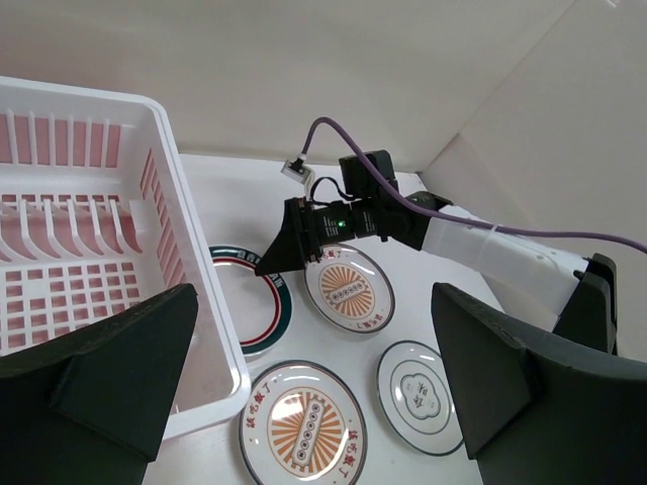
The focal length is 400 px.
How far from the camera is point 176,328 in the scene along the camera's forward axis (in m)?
0.13

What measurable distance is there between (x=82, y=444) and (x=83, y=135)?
0.54m

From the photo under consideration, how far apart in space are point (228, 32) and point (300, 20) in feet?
0.36

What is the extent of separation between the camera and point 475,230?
1.533 feet

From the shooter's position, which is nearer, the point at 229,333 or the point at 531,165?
the point at 229,333

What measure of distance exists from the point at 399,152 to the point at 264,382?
672 millimetres

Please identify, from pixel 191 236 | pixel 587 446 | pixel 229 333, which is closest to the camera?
pixel 587 446

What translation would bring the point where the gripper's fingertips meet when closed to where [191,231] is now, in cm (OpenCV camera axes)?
(-14.1, -3.4, 28.1)

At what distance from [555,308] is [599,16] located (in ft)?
2.14

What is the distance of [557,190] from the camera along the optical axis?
2.715 ft

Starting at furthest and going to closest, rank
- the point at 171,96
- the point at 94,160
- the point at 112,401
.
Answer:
the point at 171,96, the point at 94,160, the point at 112,401

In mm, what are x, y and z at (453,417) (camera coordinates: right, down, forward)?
(204, 272, 631)

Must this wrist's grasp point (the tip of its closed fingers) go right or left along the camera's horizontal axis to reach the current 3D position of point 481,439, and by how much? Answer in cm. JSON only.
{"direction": "right", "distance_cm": 4.7}

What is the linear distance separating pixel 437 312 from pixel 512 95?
35.97 inches

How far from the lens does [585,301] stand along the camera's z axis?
1.310 ft

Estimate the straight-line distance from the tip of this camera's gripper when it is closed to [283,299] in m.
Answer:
0.47

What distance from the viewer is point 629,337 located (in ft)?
2.43

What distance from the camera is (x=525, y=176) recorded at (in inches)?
34.72

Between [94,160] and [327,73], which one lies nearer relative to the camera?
[94,160]

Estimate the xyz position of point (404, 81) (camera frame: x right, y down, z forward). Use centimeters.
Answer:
(15.4, -32.8, 77.4)

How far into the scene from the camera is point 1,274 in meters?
0.44

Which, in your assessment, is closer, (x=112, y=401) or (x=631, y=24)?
(x=112, y=401)

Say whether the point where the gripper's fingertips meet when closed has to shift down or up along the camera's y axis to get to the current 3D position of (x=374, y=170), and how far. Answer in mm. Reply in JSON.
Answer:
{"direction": "up", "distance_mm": 116}

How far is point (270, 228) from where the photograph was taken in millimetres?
697

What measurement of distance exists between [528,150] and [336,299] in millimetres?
566

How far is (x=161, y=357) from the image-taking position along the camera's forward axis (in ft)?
0.39

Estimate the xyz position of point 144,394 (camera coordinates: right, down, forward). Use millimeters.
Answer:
(-50, 40, 108)
